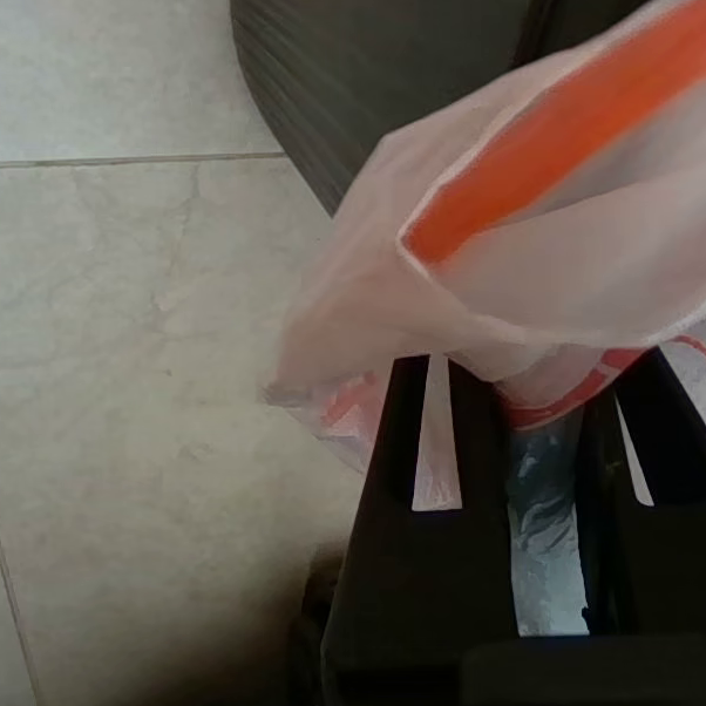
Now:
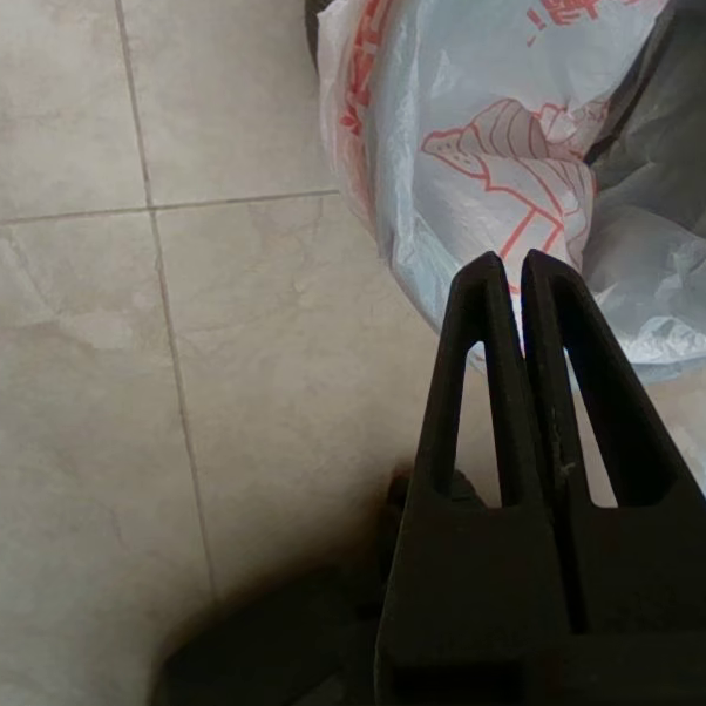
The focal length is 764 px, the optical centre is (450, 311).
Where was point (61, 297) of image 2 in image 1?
out of view
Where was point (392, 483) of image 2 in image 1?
[310, 579]
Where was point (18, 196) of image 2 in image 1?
out of view
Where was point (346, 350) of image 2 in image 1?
[241, 397]
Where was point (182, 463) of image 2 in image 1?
out of view
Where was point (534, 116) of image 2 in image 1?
moved
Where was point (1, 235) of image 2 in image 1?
out of view
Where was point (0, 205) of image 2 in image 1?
out of view
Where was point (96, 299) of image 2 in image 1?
out of view
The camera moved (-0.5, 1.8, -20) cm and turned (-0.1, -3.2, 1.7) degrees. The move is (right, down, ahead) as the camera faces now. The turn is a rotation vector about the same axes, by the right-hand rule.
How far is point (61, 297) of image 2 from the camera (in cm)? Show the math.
In image 1: out of view, so can't triangulate
Depth by eye ≈ 52.5 cm
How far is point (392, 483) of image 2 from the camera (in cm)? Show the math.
In image 1: (310, 579)
Lens distortion: small
Without the rotation = (310, 579) rotated by (0.1, 3.2, -1.7) degrees = (362, 579)
Shift in y = 579 - 483 = 96 px
Pixels from centre = 579 - 311 = 268 px
Depth = (focal length · move down - pixels from centre · move ahead) / shift = (764 · 1.8 - 268 · (-20)) / 96 = (1375.2 - (-5360)) / 96 = 6735.2 / 96 = 70.2 cm
